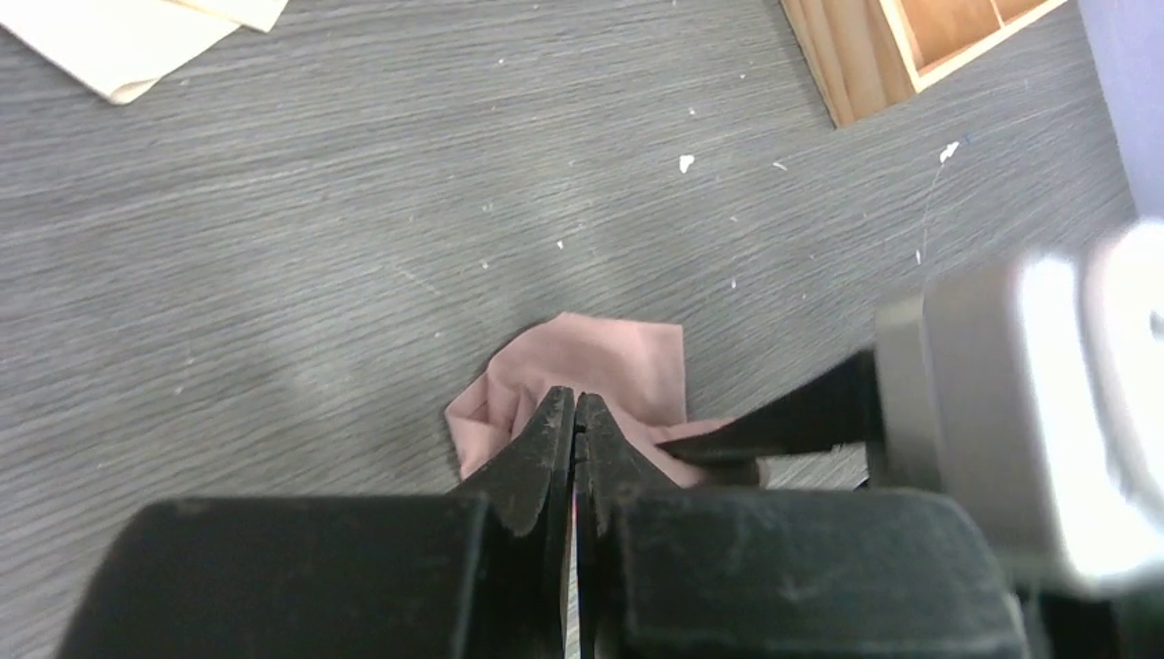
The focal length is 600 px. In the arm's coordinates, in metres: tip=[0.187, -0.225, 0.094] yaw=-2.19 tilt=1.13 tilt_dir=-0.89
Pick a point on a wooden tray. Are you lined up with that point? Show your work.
Wooden tray: pixel (883, 47)
Where the gripper would land if it went straight down: (468, 416)
Offset right in the image ~ 0.195 m
Offset up in the image ~ 0.188 m
Image right, in the arm's axes = (cos(yaw), sin(yaw)) = (cos(-2.19), sin(-2.19)) = (-0.580, -0.814)
Image up, in the arm's axes = (-sin(yaw), cos(yaw)) = (0.814, -0.580)
Move = offset right * image right + offset up * image up = 0.195 * (-0.580, -0.814) + 0.188 * (0.814, -0.580) = (0.040, -0.268) m
New position = tip + move = (0.187, -0.225) + (0.040, -0.268) = (0.227, -0.493) m
Distance to move = sqrt(0.040**2 + (-0.268)**2) = 0.271 m
Lined up (within 0.02 m)? 0.271 >= 0.02, so no
